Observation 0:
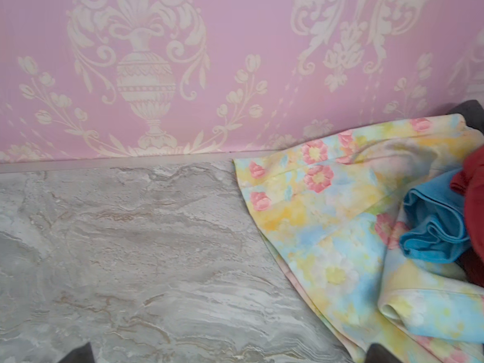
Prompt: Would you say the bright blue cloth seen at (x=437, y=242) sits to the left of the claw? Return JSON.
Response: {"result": false}

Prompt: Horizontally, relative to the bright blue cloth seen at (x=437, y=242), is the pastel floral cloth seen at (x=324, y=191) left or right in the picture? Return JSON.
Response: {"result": "left"}

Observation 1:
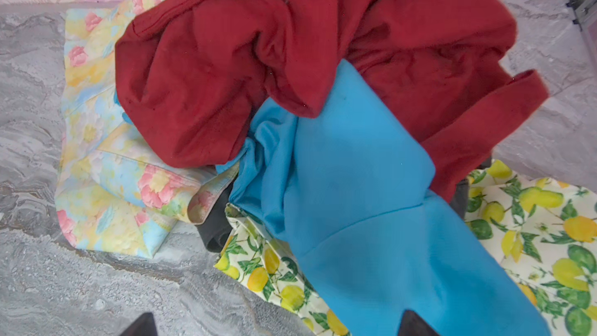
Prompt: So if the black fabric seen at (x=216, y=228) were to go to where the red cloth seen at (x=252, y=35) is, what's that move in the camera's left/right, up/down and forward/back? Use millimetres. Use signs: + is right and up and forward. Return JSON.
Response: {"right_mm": 40, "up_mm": 137, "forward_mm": -76}

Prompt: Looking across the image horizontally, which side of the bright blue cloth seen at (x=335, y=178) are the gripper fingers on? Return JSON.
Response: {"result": "left"}

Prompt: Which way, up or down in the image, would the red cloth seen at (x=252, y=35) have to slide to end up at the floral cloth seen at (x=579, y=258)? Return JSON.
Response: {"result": "down"}

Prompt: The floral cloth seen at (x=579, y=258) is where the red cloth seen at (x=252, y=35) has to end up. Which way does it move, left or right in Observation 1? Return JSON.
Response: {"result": "right"}

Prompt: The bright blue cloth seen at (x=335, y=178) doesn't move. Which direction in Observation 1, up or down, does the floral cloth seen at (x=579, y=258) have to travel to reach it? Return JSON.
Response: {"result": "up"}

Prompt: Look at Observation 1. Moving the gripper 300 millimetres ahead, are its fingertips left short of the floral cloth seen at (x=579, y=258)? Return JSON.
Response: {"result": false}

